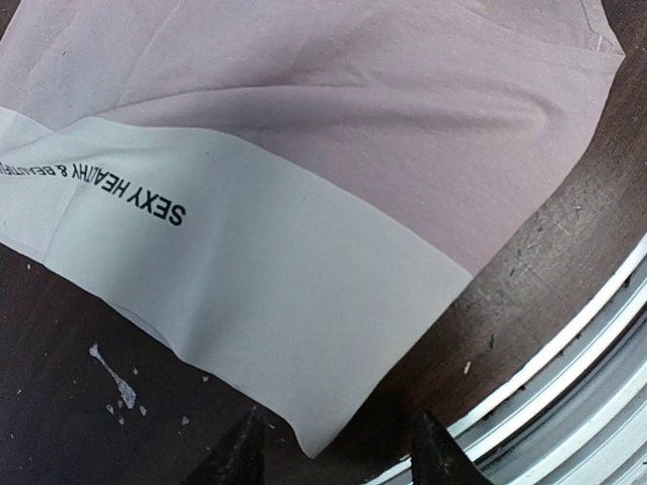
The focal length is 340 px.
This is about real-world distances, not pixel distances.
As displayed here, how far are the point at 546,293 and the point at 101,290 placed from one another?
0.526 feet

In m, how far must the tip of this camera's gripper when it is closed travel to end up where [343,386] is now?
0.014

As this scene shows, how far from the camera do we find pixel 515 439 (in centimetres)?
11.4

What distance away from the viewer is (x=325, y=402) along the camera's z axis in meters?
0.105

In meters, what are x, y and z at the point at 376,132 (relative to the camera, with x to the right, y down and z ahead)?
(0.013, -0.036, 0.098)

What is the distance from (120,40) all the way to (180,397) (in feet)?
0.497

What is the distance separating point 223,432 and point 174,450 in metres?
0.030

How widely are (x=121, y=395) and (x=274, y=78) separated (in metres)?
0.139

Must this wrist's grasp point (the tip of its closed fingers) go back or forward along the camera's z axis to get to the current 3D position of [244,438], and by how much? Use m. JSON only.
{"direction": "back", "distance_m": 0.019}

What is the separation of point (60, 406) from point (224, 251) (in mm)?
136

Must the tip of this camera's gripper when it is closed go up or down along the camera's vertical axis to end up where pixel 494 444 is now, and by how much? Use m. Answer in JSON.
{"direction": "down", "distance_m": 0.028}

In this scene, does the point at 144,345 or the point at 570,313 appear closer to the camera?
the point at 570,313

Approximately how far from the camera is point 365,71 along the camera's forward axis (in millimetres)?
98

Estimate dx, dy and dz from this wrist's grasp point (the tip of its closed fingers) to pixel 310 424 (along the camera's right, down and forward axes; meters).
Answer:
(-0.009, 0.007, 0.013)

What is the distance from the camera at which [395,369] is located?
10.1 cm

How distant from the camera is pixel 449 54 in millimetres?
94

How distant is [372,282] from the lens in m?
0.101

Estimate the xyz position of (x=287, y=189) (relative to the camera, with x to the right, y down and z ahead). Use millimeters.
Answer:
(-14, -19, 103)

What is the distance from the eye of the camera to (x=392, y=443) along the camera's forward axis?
0.103 meters

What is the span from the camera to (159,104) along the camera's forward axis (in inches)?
4.23

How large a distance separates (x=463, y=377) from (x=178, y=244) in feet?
0.345

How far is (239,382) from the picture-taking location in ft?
0.356

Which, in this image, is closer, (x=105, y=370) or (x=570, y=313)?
(x=570, y=313)

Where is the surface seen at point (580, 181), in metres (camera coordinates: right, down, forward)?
(0.082, -0.023, 0.090)
